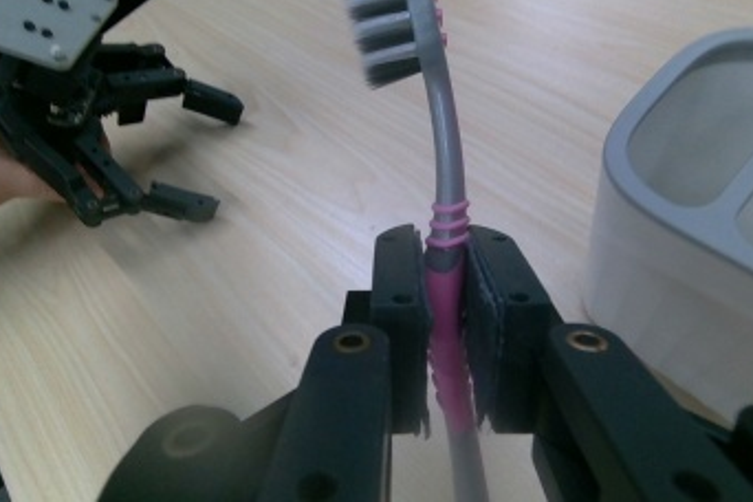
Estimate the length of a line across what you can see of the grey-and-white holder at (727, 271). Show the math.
Physical span ≈ 13.6 cm
Edge pixels: (724, 31), (724, 415)
Span in pixels = 415 - 31 = 384 px
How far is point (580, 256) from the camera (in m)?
0.241
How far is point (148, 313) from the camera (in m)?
0.290
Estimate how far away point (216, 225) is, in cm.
31.1
